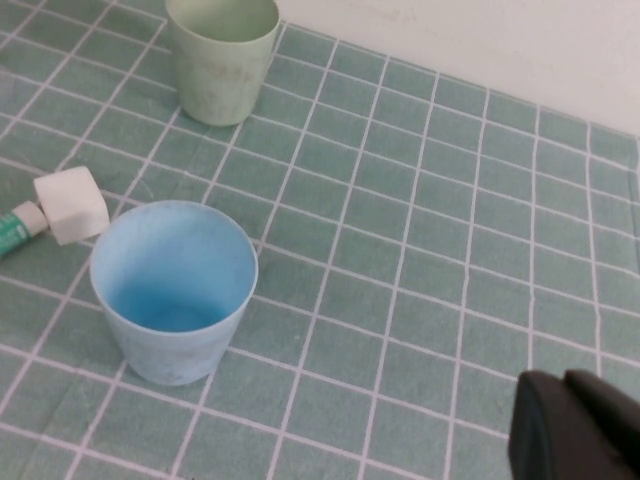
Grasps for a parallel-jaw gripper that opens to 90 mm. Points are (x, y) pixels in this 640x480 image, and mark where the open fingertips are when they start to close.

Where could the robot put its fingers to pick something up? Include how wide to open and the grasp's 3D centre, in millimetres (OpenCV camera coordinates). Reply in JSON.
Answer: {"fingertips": [[82, 291], [261, 297]], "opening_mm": 90, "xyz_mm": [-72, 24, 314]}

